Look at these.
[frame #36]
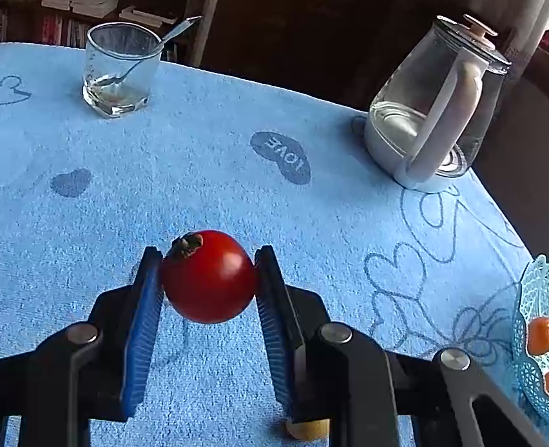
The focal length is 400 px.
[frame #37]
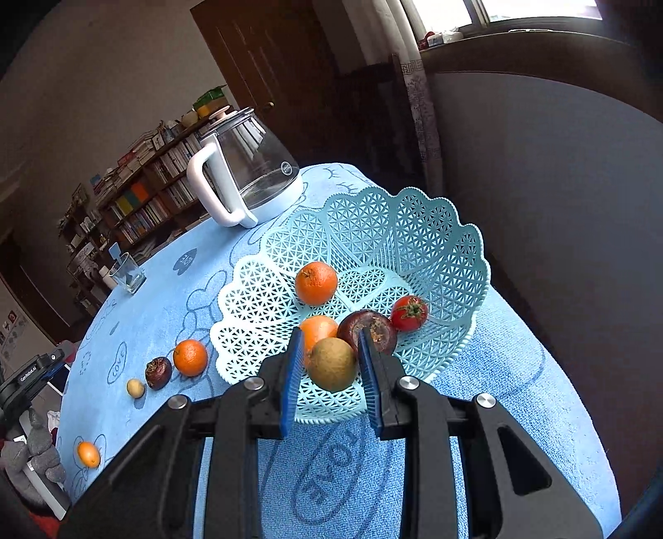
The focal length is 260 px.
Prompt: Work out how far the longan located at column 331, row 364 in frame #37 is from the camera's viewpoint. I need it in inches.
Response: Approximately 4.4 in.

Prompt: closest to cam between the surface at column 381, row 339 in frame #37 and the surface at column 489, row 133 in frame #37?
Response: The surface at column 381, row 339 in frame #37 is nearer.

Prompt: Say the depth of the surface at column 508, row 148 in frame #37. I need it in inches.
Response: Depth: 20.7 in.

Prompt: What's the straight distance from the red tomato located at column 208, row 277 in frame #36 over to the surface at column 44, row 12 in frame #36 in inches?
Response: It comes to 78.9 in.

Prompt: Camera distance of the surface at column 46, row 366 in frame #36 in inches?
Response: Depth: 2.5 in.

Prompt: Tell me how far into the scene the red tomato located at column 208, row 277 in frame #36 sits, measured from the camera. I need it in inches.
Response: It's about 4.4 in away.

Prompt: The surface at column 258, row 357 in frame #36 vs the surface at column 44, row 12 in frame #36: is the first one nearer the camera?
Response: yes

